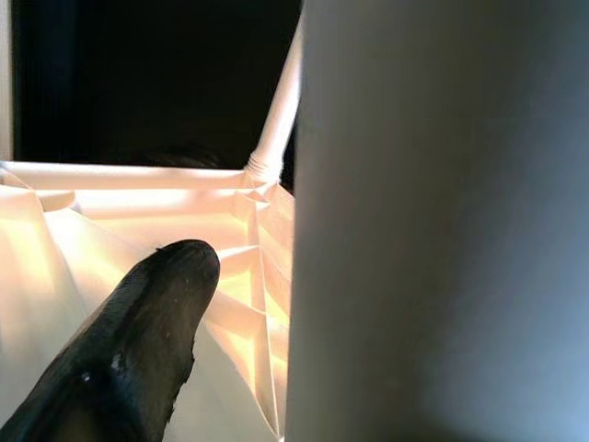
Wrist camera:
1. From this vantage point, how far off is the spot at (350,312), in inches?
2.2 inches
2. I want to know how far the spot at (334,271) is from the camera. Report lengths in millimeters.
58 millimeters
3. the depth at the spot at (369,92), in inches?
2.0 inches
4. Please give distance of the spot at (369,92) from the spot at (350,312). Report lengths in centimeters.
3.2 centimeters
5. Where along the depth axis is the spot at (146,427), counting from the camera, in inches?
2.4 inches
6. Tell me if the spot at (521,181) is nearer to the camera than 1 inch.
no
